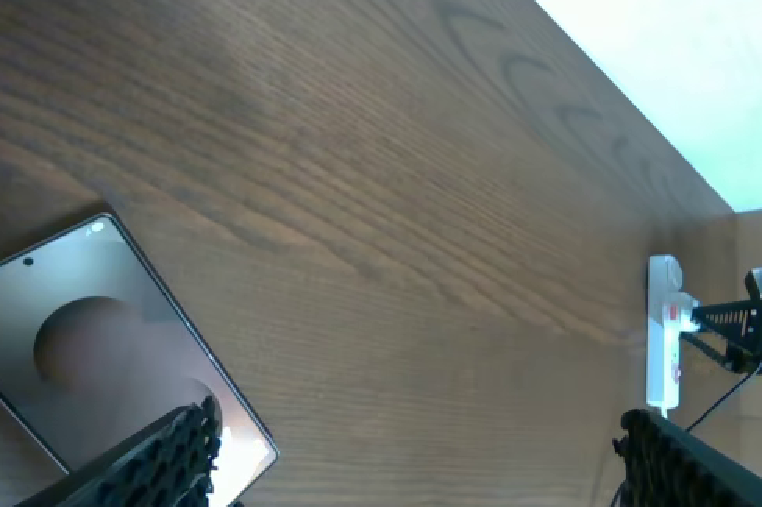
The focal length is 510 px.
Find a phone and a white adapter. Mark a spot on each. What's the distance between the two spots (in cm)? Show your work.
Phone: pixel (64, 325), depth ≈ 22.5 cm
White adapter: pixel (672, 304), depth ≈ 66.8 cm
Difference across the image ≈ 48.3 cm
Depth difference = 66.8 - 22.5 = 44.3 cm
Total distance = √(difference across the image² + depth difference²) = √(48.3² + 44.3²) = 65.5 cm
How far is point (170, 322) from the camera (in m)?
0.256
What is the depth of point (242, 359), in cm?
29.1
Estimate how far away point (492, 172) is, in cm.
47.5
